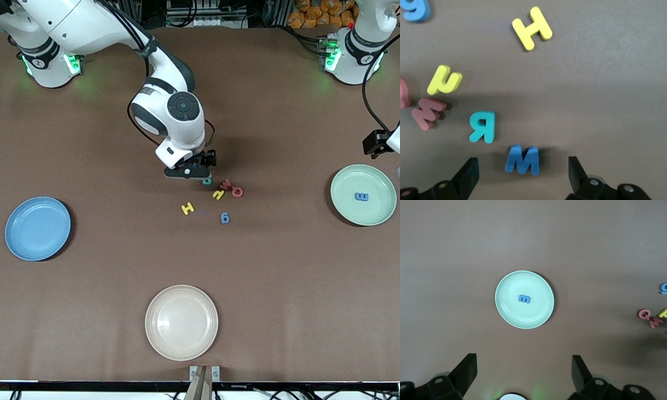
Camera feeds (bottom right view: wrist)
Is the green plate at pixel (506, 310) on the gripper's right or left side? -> For the green plate at pixel (506, 310), it's left.
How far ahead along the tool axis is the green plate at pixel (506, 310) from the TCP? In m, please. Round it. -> About 0.41 metres, forward only.
